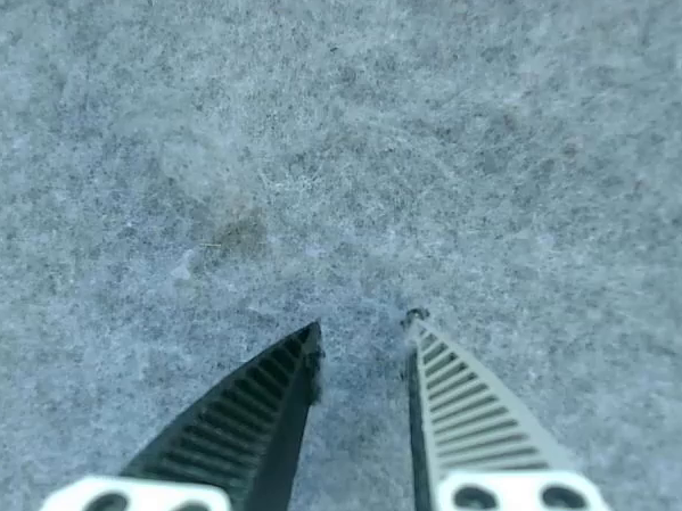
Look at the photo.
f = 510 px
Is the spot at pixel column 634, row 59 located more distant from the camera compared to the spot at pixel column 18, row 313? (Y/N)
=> N
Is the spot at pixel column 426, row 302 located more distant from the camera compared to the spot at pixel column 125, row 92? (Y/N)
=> N
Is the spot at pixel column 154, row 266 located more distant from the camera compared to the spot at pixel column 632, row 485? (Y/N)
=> Y
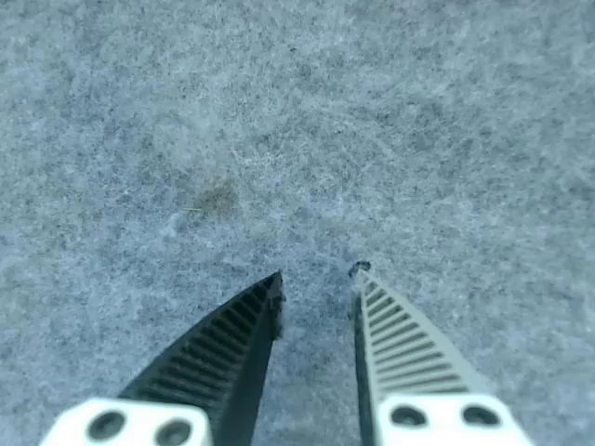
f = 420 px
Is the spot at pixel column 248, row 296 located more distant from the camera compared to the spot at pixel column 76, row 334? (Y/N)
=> N
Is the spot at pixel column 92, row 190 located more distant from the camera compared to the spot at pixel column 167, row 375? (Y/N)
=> Y
